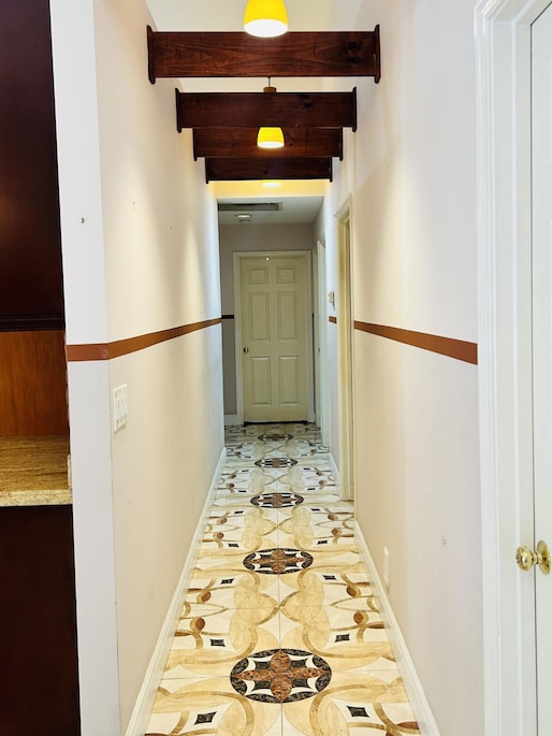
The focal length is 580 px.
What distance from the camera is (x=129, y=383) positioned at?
6.40 feet

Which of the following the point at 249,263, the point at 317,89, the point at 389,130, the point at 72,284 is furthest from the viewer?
the point at 249,263

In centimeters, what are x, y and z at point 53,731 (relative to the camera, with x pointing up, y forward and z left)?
(-113, 190, 70)

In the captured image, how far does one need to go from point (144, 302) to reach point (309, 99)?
1637 millimetres

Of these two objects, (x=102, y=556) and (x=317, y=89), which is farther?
(x=317, y=89)

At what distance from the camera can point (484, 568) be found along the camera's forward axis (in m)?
1.31

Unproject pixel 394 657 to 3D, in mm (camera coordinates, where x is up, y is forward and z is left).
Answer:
(-1170, 2419, -484)

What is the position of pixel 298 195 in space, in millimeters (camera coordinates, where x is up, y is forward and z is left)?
(1571, 5145, -200)

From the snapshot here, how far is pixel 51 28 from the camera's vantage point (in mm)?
1656

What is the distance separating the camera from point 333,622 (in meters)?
2.70

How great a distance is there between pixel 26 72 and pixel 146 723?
2195mm

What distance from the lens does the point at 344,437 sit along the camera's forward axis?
14.6 feet

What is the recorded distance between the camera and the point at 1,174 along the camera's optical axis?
5.89 feet

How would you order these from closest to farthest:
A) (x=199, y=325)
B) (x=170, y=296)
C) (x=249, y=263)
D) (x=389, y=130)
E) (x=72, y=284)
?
(x=72, y=284) < (x=389, y=130) < (x=170, y=296) < (x=199, y=325) < (x=249, y=263)

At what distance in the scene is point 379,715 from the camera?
2107 mm

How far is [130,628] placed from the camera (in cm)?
193

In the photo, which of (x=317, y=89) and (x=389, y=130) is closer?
(x=389, y=130)

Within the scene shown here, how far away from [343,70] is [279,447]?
415 cm

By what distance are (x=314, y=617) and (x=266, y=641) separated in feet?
0.94

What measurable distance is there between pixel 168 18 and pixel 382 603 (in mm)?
3818

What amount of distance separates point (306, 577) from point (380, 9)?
8.96 feet

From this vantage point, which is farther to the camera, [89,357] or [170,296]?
[170,296]

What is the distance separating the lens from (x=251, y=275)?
708 cm
